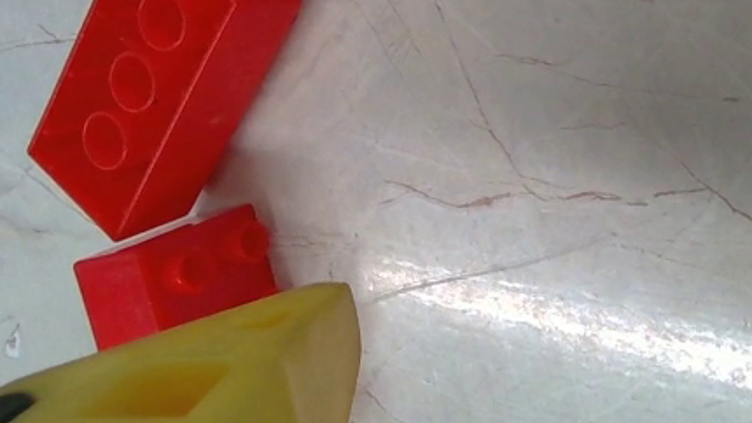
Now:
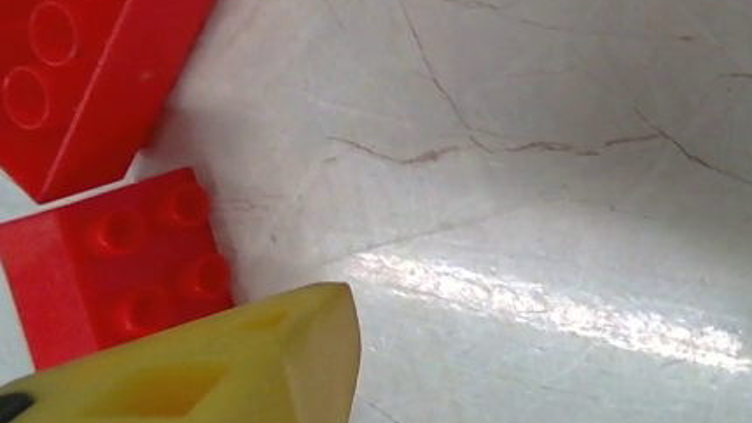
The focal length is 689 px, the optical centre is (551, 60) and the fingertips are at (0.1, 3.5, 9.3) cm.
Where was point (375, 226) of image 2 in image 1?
[429, 266]
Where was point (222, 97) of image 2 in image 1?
[283, 139]
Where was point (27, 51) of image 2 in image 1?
[106, 98]
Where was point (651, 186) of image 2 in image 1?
[697, 235]
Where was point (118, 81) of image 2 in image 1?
[191, 126]
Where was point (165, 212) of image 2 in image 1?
[231, 249]
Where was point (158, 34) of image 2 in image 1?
[229, 83]
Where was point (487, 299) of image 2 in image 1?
[536, 338]
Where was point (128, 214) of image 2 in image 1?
[200, 253]
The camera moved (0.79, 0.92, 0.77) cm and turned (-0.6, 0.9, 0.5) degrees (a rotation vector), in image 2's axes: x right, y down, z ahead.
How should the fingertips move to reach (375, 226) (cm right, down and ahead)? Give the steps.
Match in image 1: (429, 266)
Lens distortion: small
Without the rotation = (429, 266) rotated by (0.6, -0.9, -0.5) degrees = (420, 260)
Shift in x = 420 - 375 = 45 px
Pixels from centre = 420 - 551 = -131 px
Depth = (focal length · move right - pixels from centre · move ahead) / shift = (689 · 0.79 - (-131) · 0.77) / 45 = (544.31 - (-100.87)) / 45 = 645.18 / 45 = 14.3 cm
Right of the camera = (x - centre x) · depth / focal length = (375 - 551) · 14.3 / 689 = -3.7 cm
Down from the camera = (y - centre y) · depth / focal length = (226 - 60) · 14.3 / 689 = 3.4 cm
From the fingertips = (right, down, depth) - fingertips = (-3.7, 3.4, 14.3) - (0.1, 3.5, 9.3) = (-3.8, -0.1, 5.0) cm
Between the fingers? no
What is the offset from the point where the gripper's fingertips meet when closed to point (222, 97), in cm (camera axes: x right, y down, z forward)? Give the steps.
Match in image 1: (283, 139)
Lens distortion: small
Without the rotation = (283, 139) rotated by (0.6, -0.9, -0.5) degrees = (271, 135)
Shift in x = 271 - 222 = 49 px
Pixels from centre = 271 - 551 = -280 px
Depth = (focal length · move right - pixels from centre · move ahead) / shift = (689 · 0.79 - (-280) · 0.77) / 49 = (544.31 - (-215.6)) / 49 = 759.91 / 49 = 15.5 cm
Right of the camera = (x - centre x) · depth / focal length = (222 - 551) · 15.5 / 689 = -7.4 cm
Down from the camera = (y - centre y) · depth / focal length = (97 - 60) · 15.5 / 689 = 0.8 cm
From the fingertips = (right, down, depth) - fingertips = (-7.4, 0.8, 15.5) - (0.1, 3.5, 9.3) = (-7.5, -2.7, 6.2) cm
Between the fingers? no
